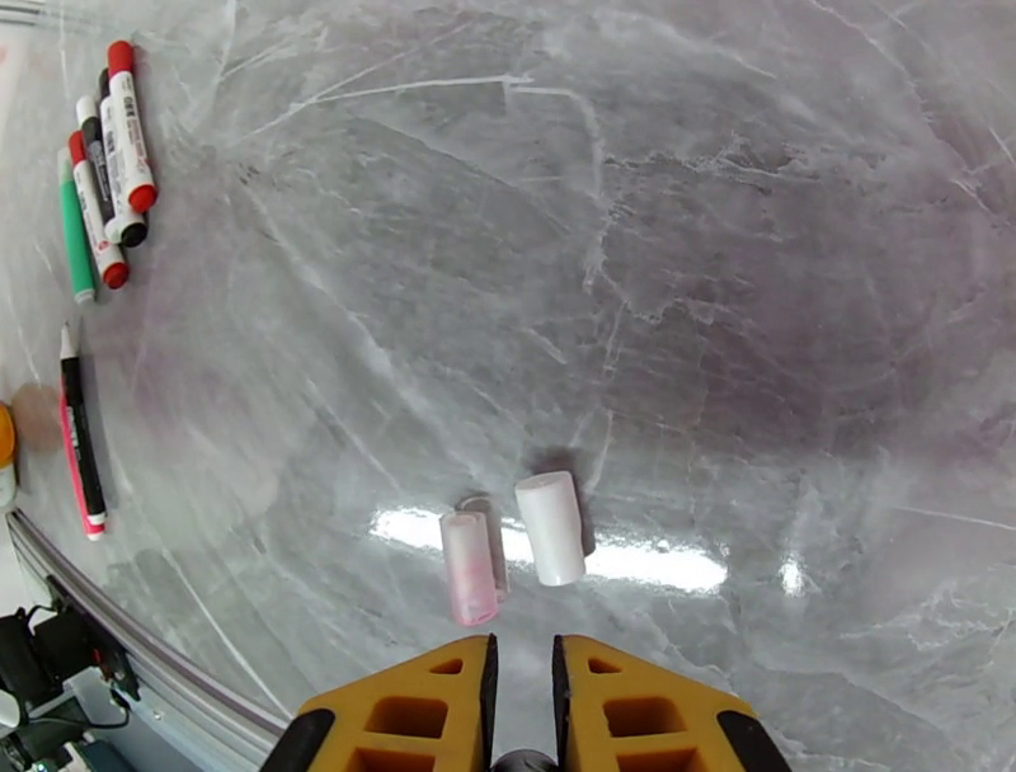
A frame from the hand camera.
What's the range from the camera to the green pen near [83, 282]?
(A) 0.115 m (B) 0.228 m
(B) 0.228 m
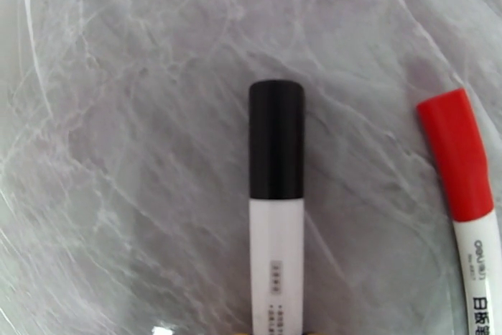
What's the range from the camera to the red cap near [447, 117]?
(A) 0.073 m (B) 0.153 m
(A) 0.073 m
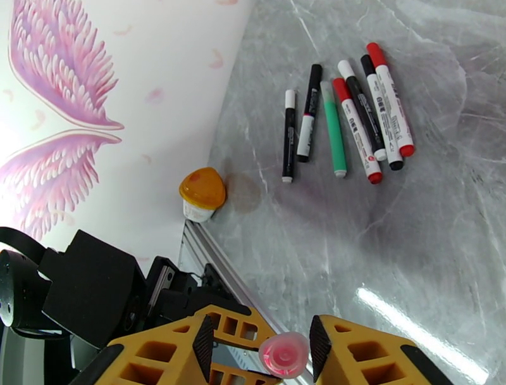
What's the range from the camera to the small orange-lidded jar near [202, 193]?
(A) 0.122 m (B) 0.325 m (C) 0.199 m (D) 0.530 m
(D) 0.530 m
